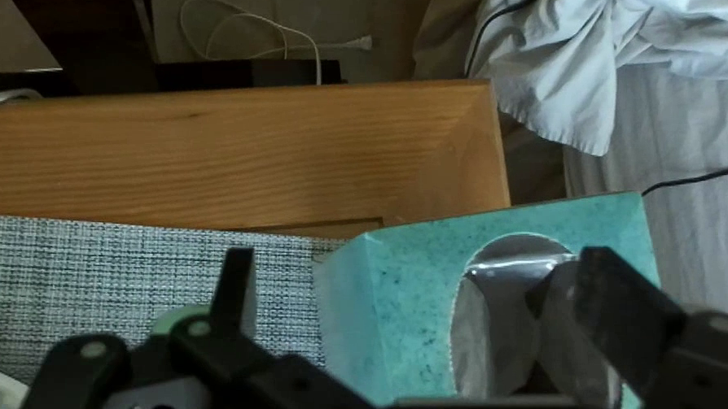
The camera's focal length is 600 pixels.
Prompt: How much distance separates the camera from the surface at 501,247?
Response: 8.4 inches

Prompt: Tell me the distance from the viewpoint to the surface at 6,150.
Response: 12.3 inches

Prompt: Give the depth of the surface at 427,21 relative to the camera.
Response: 38.0 inches

